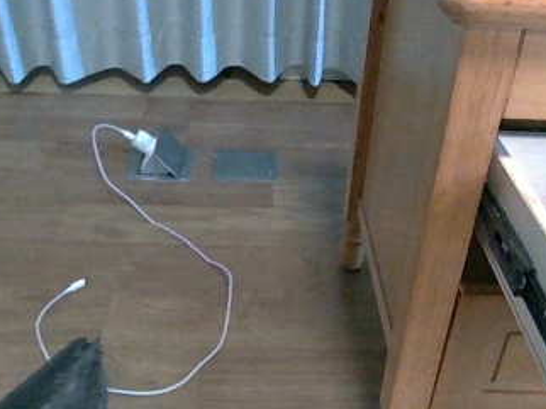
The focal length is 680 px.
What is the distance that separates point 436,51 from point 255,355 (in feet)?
1.61

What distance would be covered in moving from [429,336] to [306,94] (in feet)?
3.60

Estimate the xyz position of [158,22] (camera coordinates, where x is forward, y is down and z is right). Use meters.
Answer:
(1.525, -0.404, -0.255)

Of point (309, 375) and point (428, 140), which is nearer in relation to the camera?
point (428, 140)

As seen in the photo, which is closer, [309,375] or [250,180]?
[309,375]

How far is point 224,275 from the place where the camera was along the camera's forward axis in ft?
3.28

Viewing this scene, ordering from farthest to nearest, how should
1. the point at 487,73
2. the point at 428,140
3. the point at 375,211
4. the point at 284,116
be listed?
the point at 284,116, the point at 375,211, the point at 428,140, the point at 487,73

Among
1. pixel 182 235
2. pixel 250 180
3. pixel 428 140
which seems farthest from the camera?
pixel 250 180

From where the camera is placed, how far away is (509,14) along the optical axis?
40.8cm

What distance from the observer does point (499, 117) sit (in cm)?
45.9

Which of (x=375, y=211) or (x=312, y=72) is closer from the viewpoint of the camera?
(x=375, y=211)

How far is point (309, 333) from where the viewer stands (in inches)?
35.21

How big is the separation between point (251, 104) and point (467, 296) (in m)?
1.07

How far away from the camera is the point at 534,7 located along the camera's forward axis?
0.41 meters

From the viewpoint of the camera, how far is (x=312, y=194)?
120.9 centimetres

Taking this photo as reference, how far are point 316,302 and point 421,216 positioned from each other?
446mm

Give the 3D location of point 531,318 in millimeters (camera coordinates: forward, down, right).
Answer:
(418, 71, 161)

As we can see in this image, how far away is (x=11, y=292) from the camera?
950mm

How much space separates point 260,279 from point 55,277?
0.984 ft

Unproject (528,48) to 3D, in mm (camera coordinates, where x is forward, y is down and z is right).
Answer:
(433, -99, 162)

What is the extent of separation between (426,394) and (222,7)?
3.635ft

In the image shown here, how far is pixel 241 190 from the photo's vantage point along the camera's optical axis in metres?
1.22

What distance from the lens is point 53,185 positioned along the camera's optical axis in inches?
47.67
